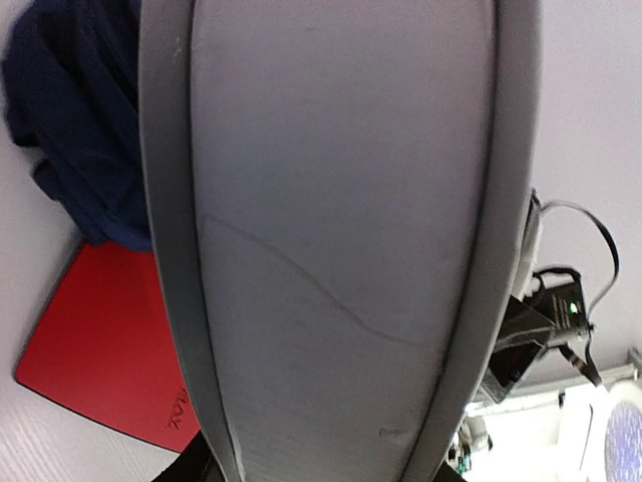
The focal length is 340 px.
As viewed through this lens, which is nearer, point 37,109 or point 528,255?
point 37,109

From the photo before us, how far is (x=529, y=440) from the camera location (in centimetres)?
326.2

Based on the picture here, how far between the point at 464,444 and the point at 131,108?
2.289 meters

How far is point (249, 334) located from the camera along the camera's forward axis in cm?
6.1

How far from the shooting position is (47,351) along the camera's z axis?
0.181m

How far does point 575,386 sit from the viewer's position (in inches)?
24.28

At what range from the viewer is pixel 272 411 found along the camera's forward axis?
0.066 meters

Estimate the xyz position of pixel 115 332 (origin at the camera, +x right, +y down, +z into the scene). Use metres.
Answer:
(-0.159, 0.079, 0.237)

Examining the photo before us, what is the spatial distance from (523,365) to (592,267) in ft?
2.085

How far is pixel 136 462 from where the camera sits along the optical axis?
0.733 ft

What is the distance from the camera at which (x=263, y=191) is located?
5.4cm

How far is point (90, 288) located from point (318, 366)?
0.787ft

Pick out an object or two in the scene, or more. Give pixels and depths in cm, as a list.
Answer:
- book (110, 346): 23.0 cm

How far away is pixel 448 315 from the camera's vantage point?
0.054 metres

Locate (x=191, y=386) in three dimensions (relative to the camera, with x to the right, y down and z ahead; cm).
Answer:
(-2.6, 3.3, 6.6)

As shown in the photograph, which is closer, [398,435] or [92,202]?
[398,435]

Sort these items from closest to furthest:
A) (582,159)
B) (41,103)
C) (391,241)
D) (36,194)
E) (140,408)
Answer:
(391,241) < (41,103) < (36,194) < (140,408) < (582,159)
